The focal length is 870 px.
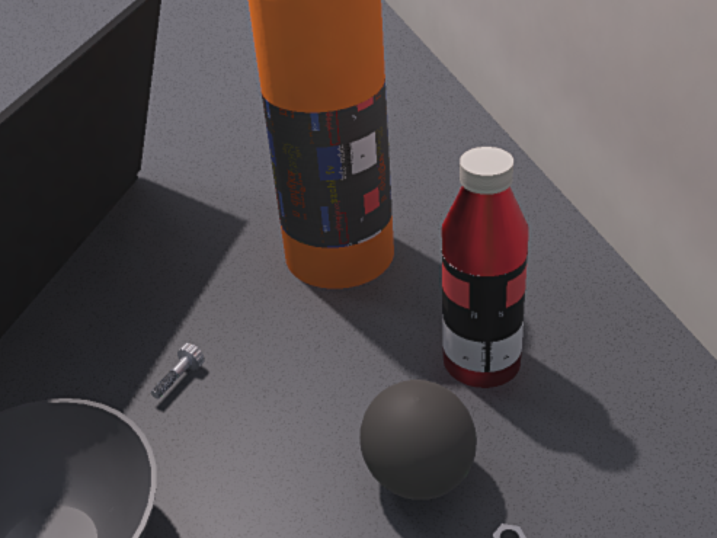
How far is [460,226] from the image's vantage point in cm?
51.5

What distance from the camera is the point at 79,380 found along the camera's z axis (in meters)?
0.608

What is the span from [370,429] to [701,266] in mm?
346

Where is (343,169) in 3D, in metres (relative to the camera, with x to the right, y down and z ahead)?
(-0.010, -0.069, 0.600)

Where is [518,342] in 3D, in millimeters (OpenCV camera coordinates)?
(102, 47, 572)

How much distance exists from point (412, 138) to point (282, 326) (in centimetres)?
27.6

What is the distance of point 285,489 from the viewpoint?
530 millimetres

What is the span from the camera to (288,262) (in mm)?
683

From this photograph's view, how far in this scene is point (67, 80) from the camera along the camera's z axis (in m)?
0.574

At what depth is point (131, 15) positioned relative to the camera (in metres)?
0.634

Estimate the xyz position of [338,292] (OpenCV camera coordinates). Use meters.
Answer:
(-0.016, 0.018, 0.664)

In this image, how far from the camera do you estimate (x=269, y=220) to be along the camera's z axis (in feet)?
2.436

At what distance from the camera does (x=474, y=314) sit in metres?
0.544

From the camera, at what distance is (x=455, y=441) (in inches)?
19.09
